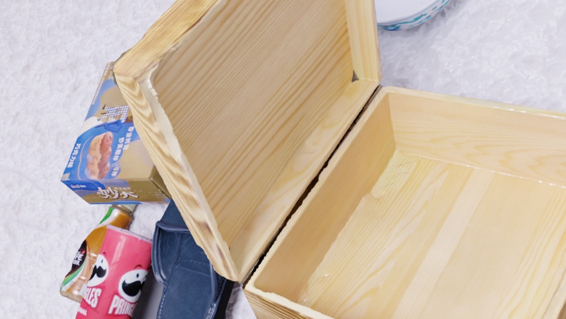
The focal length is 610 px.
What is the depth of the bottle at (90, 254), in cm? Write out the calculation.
Opposite edges: (125, 204), (64, 297)
Physical span ≈ 15.4 cm
Apparent span = √((125 - 64)² + (297 - 204)²) = 111 px
Depth = focal length × physical span / apparent span = 610 × 15.4 / 111 = 84.6 cm
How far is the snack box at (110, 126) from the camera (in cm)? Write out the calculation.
Opposite edges: (108, 64), (167, 202)
Physical span ≈ 20.5 cm
Apparent span = √((167 - 108)² + (202 - 64)²) = 150 px
Depth = focal length × physical span / apparent span = 610 × 20.5 / 150 = 83.4 cm
